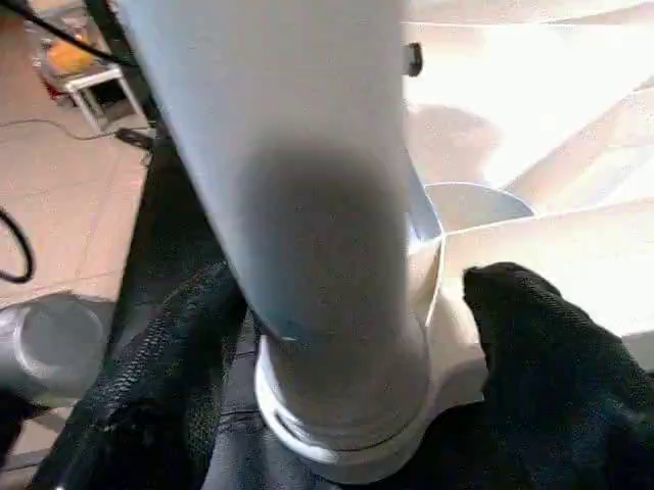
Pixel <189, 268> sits 24.1 centimetres from the camera.
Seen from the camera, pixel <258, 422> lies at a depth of 17.3 centimetres.
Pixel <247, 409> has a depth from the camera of 17.7 centimetres.
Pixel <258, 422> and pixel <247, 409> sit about 0.7 centimetres from each other.
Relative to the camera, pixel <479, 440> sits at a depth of 15.6 centimetres.
